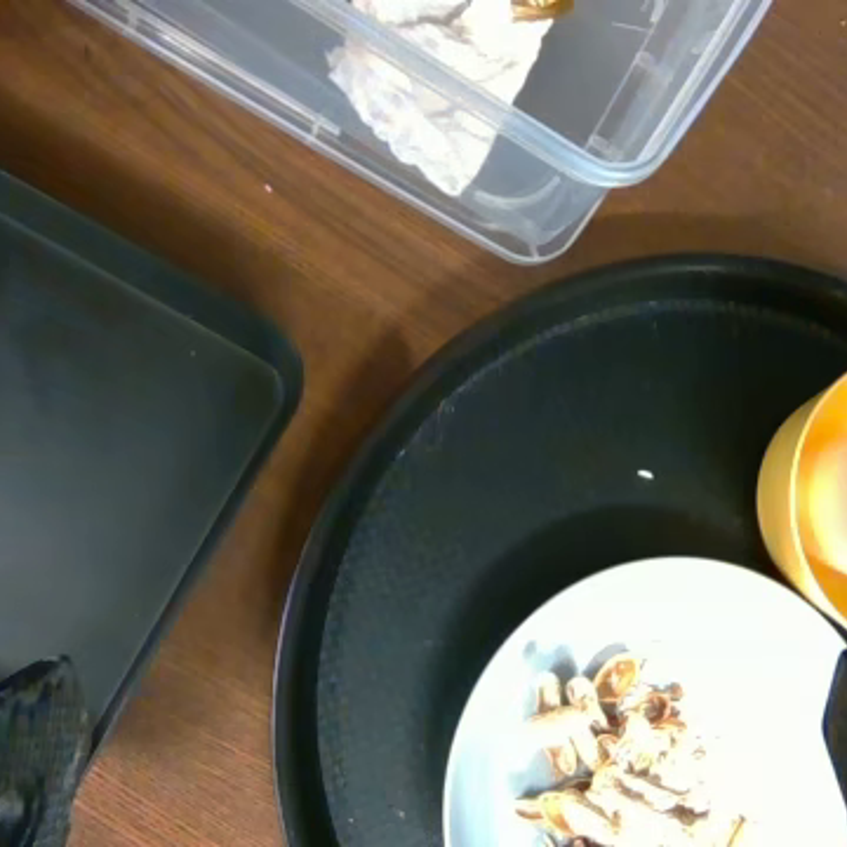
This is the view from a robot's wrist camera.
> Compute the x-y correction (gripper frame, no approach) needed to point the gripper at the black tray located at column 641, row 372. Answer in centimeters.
right 7.7 centimeters / down 5.2 centimeters
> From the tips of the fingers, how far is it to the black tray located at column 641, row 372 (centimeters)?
~25.4 centimeters
